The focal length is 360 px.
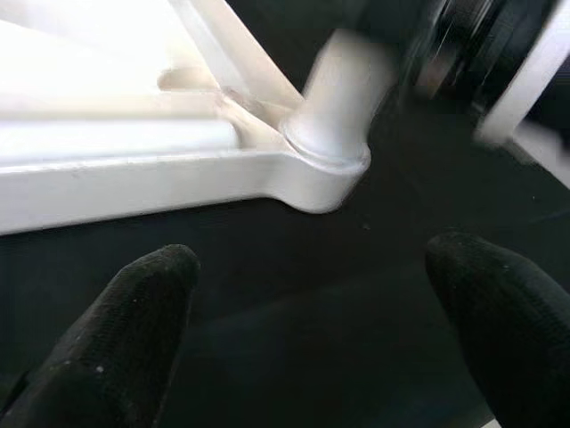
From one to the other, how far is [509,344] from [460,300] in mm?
16

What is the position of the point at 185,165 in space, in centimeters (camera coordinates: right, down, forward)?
(-5.1, -2.4, 17.8)

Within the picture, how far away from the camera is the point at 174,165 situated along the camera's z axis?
0.570ft

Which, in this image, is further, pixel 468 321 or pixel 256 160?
pixel 256 160

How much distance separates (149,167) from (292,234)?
0.318ft

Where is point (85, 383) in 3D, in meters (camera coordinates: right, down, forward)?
(-0.032, 0.026, 0.056)

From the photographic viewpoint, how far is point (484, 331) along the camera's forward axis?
0.244 feet

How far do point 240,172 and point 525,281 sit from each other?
0.517 ft

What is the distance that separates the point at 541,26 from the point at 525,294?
0.082 m

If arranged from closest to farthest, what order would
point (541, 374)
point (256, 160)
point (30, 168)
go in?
point (541, 374) < point (30, 168) < point (256, 160)

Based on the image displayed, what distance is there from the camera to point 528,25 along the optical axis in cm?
10.5

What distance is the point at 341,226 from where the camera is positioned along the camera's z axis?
0.809 ft

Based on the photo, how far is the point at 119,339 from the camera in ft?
0.211

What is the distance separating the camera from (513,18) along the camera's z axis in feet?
0.348

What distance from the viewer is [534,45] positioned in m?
0.104

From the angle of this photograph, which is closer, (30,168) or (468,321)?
(468,321)

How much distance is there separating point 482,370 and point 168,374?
65mm

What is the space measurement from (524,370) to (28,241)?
0.193 m

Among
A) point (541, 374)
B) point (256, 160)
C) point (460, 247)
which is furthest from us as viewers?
point (256, 160)

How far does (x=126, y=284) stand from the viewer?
73 mm

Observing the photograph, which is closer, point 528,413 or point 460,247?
point 528,413

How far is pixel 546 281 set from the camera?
6.8cm

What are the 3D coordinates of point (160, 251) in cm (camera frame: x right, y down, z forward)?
(-3.2, 0.9, 9.1)
